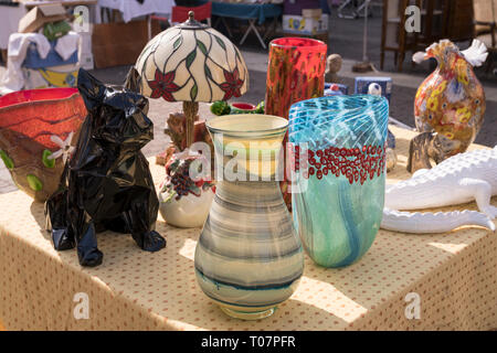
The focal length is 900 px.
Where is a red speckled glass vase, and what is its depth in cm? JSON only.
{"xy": [294, 79], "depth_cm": 168.6}
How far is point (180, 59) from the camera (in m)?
1.657
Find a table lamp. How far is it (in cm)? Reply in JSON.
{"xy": [191, 68], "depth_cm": 165.8}
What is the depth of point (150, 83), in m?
1.664
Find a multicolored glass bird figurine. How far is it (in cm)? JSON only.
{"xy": [447, 104], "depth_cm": 201.6}
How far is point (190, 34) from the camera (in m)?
1.680
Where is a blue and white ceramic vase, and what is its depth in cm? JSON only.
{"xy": [247, 221], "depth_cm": 135.8}
